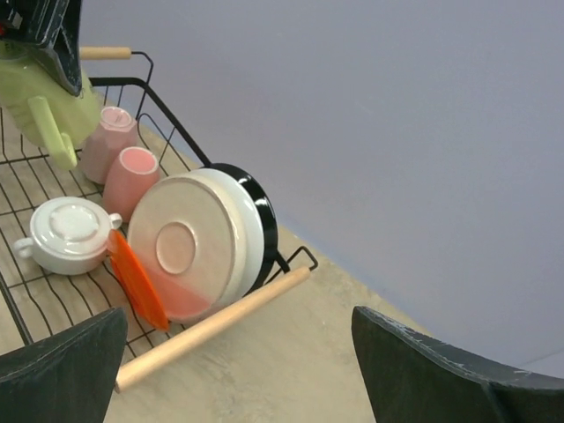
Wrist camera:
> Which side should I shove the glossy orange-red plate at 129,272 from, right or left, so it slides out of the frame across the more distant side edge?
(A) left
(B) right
(A) left
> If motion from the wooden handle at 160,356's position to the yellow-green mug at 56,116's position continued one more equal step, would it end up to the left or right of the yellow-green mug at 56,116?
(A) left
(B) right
(A) left
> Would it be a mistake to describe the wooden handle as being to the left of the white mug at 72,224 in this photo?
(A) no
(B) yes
(B) yes
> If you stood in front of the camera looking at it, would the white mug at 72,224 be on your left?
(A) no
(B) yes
(A) no
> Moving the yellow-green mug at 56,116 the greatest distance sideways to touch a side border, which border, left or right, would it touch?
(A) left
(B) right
(B) right
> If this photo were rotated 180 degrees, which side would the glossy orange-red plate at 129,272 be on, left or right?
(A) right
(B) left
(A) right
